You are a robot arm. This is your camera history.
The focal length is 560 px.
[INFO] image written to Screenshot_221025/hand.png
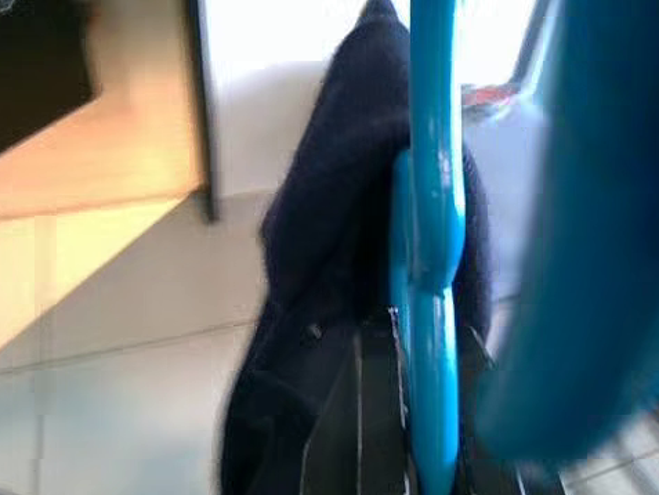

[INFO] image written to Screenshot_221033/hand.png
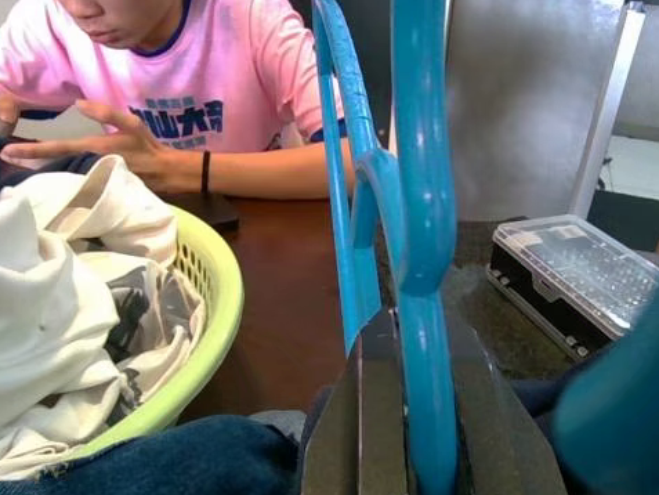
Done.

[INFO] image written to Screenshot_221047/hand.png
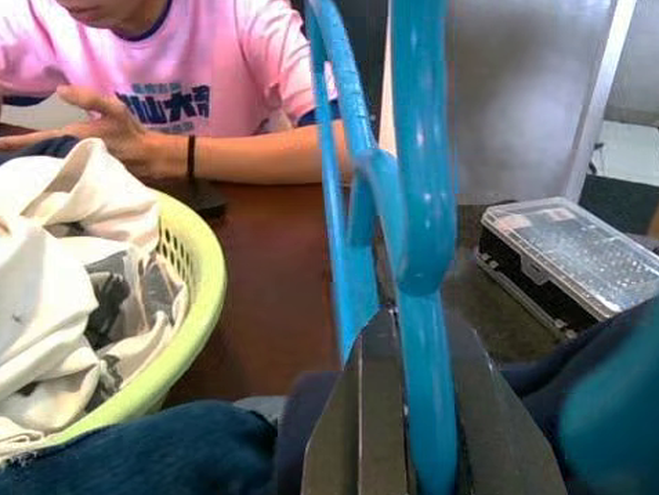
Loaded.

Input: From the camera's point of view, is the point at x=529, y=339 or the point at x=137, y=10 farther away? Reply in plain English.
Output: It would be the point at x=137, y=10.
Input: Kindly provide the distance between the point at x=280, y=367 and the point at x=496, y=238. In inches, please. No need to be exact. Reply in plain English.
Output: 8 inches or so.
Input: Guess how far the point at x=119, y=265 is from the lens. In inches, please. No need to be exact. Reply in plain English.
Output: It's roughly 13 inches from the lens.
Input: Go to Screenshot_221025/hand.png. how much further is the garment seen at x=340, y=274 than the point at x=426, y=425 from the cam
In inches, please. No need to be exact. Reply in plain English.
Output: That's about 2 inches.
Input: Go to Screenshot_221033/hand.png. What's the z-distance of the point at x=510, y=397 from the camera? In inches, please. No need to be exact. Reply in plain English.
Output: 3 inches, roughly.
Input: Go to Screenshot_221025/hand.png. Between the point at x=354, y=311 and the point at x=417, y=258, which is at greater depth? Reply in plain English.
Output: The point at x=354, y=311 is more distant.
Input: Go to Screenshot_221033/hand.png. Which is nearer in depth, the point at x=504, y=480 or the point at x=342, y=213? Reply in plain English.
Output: The point at x=504, y=480, by the look of it.
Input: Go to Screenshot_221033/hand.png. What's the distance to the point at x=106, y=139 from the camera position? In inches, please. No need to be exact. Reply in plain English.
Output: Estimated at 23 inches.
